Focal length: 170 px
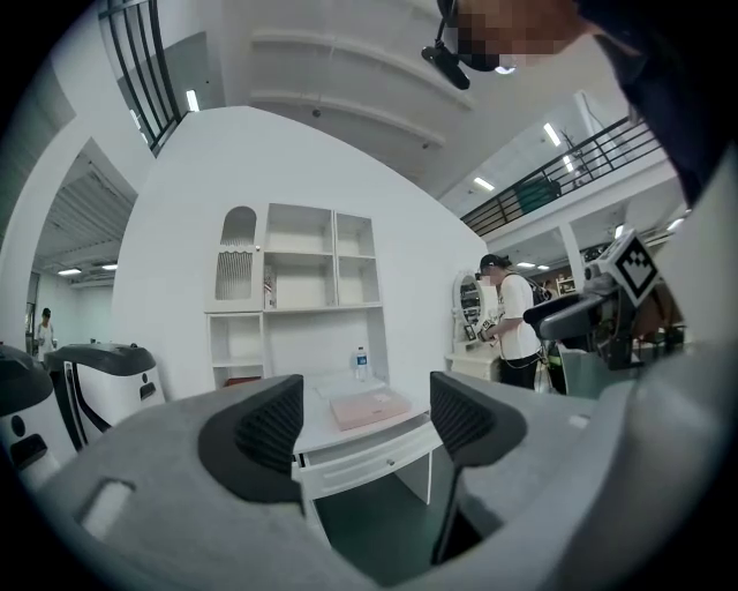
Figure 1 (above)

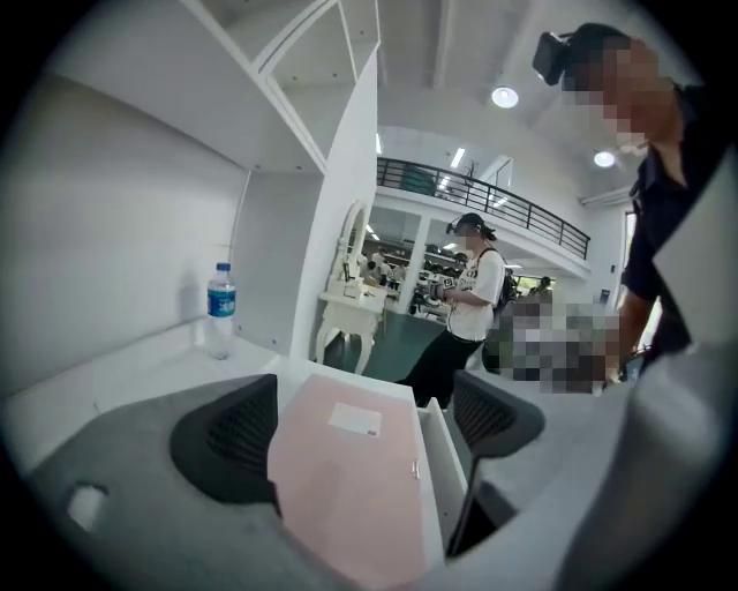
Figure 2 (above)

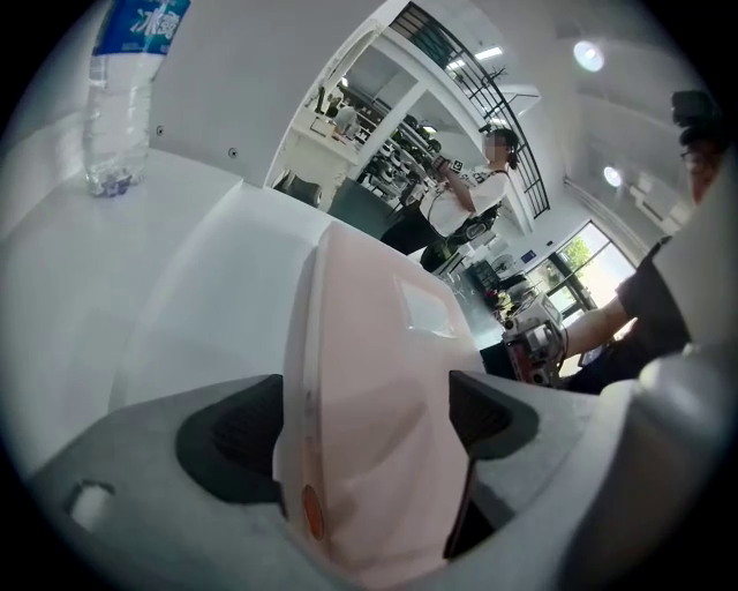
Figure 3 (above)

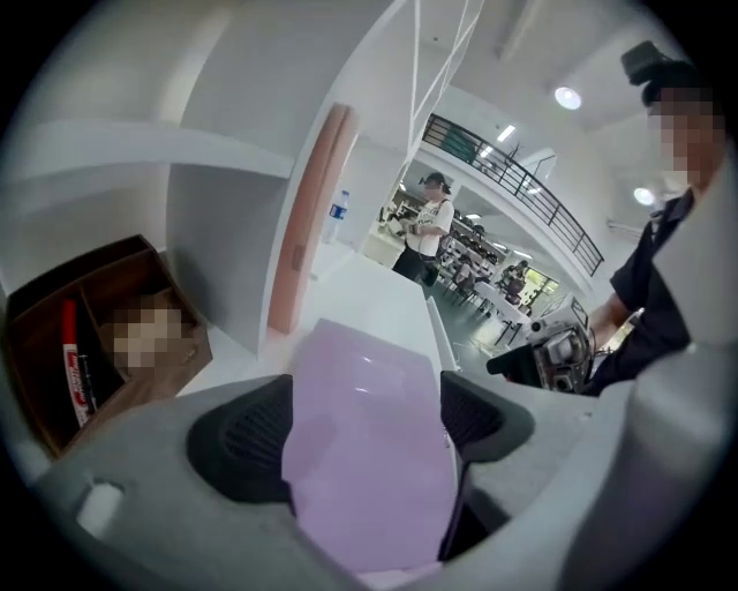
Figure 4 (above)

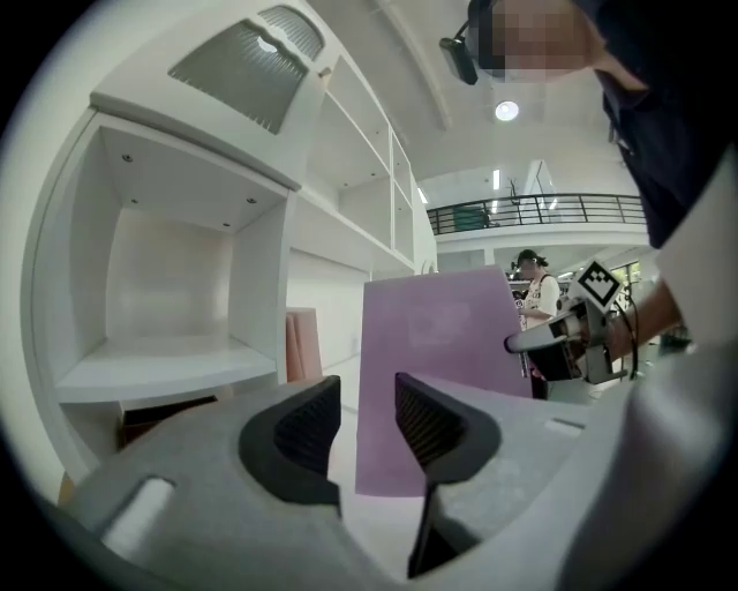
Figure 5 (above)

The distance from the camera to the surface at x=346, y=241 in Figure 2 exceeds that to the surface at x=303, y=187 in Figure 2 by 3.2ft.
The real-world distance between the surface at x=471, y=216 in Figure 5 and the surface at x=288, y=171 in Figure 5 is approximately 16.6ft.
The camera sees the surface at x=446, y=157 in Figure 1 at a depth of 12.1ft.
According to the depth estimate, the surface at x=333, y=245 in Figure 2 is 4.1ft from the camera.
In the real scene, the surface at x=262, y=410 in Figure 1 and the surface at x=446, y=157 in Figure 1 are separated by 18.2ft, point to point.
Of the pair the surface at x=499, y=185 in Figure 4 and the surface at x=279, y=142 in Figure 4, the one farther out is the surface at x=499, y=185 in Figure 4.
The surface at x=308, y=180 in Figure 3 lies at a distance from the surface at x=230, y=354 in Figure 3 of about 3.3ft.
